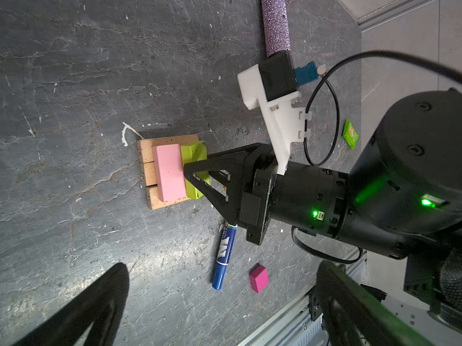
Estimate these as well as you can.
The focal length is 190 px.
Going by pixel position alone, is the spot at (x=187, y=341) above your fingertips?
Nope.
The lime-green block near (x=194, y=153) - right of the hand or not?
Nope.
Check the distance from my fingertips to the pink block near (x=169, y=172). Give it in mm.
Measured at the fingertips, my distance to the pink block near (x=169, y=172) is 146 mm.
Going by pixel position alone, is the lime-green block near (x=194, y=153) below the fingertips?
Nope.
